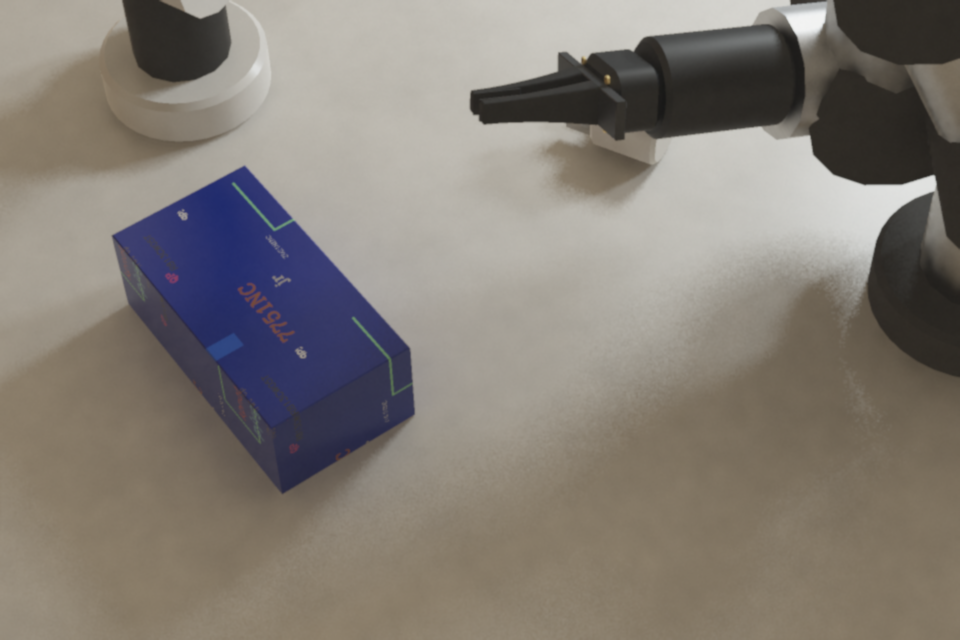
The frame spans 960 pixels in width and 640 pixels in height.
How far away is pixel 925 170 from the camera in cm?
115.4

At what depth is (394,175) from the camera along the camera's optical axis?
1.288 meters

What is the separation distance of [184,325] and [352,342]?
0.318 feet

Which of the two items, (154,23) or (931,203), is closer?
(931,203)

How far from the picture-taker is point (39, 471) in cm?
115.2

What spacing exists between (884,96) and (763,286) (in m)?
0.166

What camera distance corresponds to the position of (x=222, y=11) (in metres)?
1.280

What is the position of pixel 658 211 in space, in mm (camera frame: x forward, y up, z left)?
(1266, 68, -112)

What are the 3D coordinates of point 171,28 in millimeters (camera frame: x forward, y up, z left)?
(1257, 182, 193)

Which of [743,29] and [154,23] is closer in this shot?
[743,29]

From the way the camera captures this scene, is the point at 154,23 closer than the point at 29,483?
No

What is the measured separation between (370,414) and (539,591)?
0.461ft

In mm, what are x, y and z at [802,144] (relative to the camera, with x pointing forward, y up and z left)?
(1299, 113, -208)

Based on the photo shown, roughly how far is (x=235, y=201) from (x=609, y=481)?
0.276 meters

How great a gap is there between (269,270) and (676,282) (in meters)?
0.252

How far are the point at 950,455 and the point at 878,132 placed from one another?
189 mm

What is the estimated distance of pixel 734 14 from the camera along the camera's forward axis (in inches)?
54.11

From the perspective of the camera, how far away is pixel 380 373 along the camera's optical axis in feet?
3.671

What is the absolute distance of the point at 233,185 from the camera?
119.7 cm

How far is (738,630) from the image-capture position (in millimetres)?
1081

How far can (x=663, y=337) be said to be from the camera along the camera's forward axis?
3.950 ft
